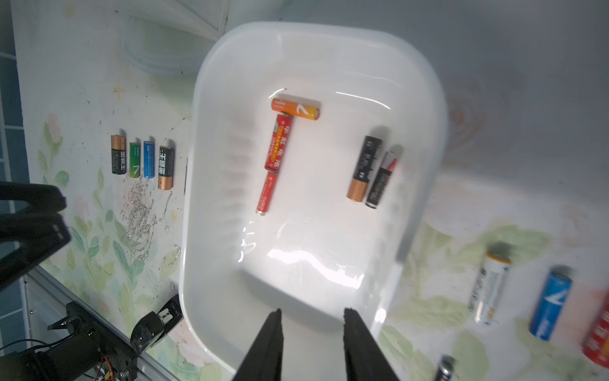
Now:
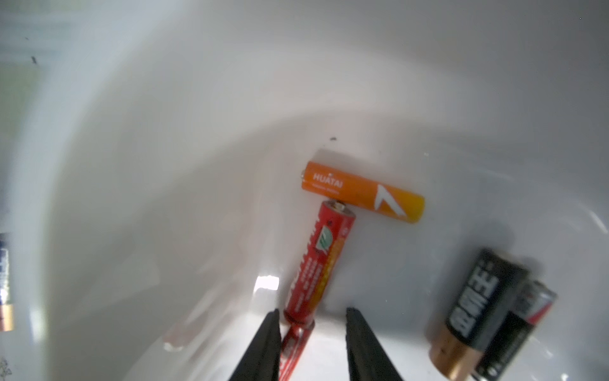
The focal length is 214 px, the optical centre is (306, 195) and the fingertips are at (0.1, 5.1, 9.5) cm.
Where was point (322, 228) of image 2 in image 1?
[275, 122]
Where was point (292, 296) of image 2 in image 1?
[266, 157]
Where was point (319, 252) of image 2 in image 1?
[274, 133]
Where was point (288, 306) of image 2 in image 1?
[265, 163]
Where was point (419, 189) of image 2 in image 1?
[317, 105]
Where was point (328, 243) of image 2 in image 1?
[277, 128]
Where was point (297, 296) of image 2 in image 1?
[267, 155]
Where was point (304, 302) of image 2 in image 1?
[271, 159]
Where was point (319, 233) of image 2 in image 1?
[274, 124]
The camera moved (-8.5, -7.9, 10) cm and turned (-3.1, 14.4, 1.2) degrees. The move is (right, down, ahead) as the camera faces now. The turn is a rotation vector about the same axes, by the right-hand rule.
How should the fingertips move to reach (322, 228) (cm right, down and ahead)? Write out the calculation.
Match in image 1: (275, 122)
Lens distortion: small, but non-square pixels can throw off triangulation
Depth ~ 8.2 cm
Right of the camera = (x - centre x) * depth / focal length = (322 - 306) * 8.2 / 214 = 0.6 cm
Down from the camera = (y - centre y) * depth / focal length = (228 - 195) * 8.2 / 214 = 1.3 cm
From the fingertips = (right, down, depth) - fingertips = (0.6, 1.3, 8.2) - (0.1, 5.1, 9.5) = (0.5, -3.8, -1.3) cm
If I closed now, would that point be between the fingertips? no
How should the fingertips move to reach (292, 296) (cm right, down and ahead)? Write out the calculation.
Match in image 1: (266, 157)
Lens distortion: small, but non-square pixels can throw off triangulation
Depth ~ 9.1 cm
Right of the camera ~ -0.6 cm
Down from the camera ~ 4.0 cm
From the fingertips = (right, down, depth) - fingertips = (-0.6, 4.0, 9.1) - (0.1, 5.1, 9.5) = (-0.7, -1.1, -0.4) cm
If I closed now, would that point be between the fingertips? maybe
